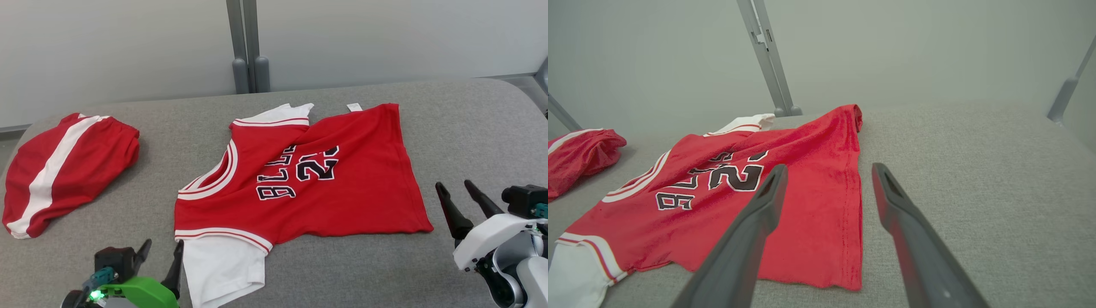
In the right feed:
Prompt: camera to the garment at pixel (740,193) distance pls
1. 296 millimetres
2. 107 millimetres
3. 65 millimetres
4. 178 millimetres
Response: 1

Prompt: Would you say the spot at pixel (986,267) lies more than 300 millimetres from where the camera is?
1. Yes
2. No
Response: 2

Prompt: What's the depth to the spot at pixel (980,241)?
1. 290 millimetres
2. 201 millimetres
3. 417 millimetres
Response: 2

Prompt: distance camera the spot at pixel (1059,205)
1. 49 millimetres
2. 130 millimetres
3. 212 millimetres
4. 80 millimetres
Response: 3

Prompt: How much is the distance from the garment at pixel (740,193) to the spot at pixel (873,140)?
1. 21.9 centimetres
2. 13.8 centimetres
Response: 1

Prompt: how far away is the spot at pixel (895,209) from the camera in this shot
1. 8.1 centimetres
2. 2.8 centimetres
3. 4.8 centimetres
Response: 1

